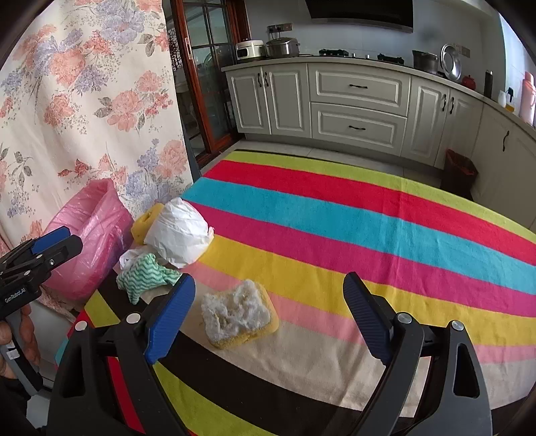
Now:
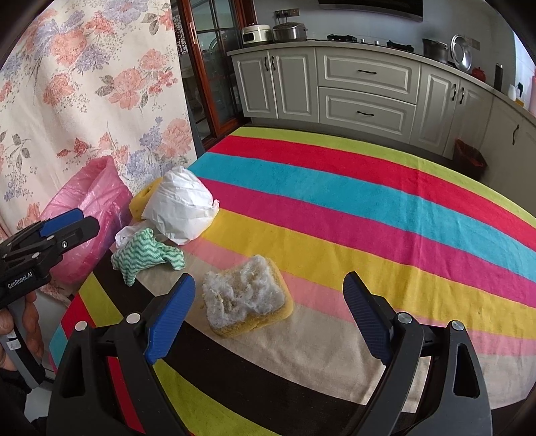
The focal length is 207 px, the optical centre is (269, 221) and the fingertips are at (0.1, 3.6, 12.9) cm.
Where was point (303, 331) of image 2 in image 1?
[287, 344]
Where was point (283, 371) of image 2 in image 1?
[271, 377]
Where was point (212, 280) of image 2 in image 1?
[209, 301]
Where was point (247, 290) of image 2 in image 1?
[239, 309]
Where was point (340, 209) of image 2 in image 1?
[323, 234]
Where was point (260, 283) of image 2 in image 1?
[250, 304]
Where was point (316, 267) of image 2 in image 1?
[300, 288]
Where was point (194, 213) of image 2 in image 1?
[192, 241]
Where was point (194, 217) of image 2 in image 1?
[191, 244]
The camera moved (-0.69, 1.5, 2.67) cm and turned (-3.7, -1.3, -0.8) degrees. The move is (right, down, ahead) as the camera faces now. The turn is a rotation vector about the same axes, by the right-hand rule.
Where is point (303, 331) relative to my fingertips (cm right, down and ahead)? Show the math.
In image 1: (287, 344)
Lens distortion: large, but it has little effect on this depth
Corrected for the turn = (287, 344) rotated by (3.7, 1.3, 0.8) degrees = (289, 327)
Disparity in x = 289 - 303 = -14 px
Pixels from centre = 289 - 269 = 20 px
Depth = (focal length * move right - pixels from centre * move ahead) / disparity = (207 * (-0.69) - 20 * 2.67) / (-14) = (-142.83 - 53.4) / (-14) = -196.23 / (-14) = 14.0 cm
Right of the camera ~ 2.6 cm
Down from the camera ~ 8.4 cm
Offset = (right, down, depth) - fingertips = (2.6, 8.4, 14.0) - (0.1, 3.6, 12.9) = (2.5, 4.8, 1.1) cm
Would the fingertips close on that exact spot? no
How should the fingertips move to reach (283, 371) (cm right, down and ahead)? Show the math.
In image 1: (271, 377)
Lens distortion: too large to triangulate
Depth ~ 12.5 cm
Right of the camera ~ 1.1 cm
Down from the camera ~ 11.1 cm
Offset = (right, down, depth) - fingertips = (1.1, 11.1, 12.5) - (0.1, 3.6, 12.9) = (1.0, 7.5, -0.4) cm
Would the fingertips close on that exact spot? no
